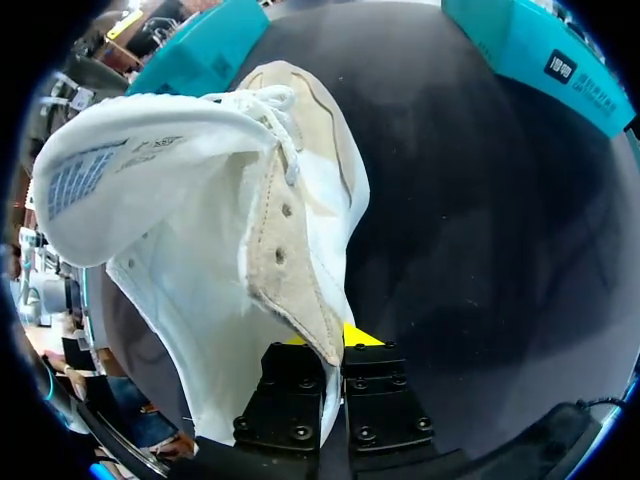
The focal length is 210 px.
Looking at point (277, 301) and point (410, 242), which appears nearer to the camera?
point (277, 301)

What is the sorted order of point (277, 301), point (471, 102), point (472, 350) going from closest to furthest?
point (277, 301) < point (472, 350) < point (471, 102)

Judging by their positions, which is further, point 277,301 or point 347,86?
point 347,86

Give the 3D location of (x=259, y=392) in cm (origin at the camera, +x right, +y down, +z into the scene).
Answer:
(-2.8, 5.4, 6.0)

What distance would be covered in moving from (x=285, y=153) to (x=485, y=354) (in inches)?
8.15

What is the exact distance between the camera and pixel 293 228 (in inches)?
2.90

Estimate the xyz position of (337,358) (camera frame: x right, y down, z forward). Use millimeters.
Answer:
(1, 46, 77)

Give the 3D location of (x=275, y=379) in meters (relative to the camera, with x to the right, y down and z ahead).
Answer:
(-0.023, 0.052, 0.068)

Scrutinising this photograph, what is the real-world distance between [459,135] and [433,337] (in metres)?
0.19

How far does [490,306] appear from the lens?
0.14 m

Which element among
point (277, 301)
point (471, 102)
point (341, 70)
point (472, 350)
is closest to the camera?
point (277, 301)

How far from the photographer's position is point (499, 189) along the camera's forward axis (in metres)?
0.14

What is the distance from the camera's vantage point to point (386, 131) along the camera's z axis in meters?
0.17

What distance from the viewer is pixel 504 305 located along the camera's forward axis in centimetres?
13.2

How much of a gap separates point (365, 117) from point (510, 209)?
16.5 cm

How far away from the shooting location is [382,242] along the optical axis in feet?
0.54

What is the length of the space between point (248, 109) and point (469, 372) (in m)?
0.24

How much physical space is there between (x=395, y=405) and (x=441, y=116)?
0.760ft

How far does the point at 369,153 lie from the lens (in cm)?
17.7

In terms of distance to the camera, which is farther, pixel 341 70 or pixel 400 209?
pixel 341 70

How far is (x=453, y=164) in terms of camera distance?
0.514 feet

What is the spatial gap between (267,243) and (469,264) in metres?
0.15

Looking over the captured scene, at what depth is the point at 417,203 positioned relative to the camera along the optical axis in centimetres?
16.2
